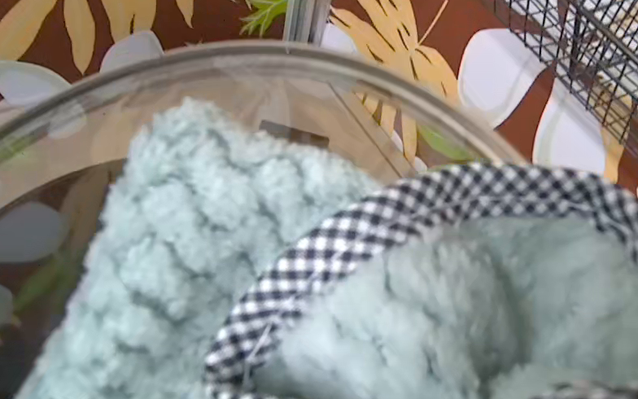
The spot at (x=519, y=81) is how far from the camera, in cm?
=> 49.0
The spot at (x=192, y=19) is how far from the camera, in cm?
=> 67.3
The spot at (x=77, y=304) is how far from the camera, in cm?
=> 9.3
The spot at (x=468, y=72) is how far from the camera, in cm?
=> 54.2
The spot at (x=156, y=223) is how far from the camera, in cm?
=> 9.6
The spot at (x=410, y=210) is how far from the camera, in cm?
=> 8.3
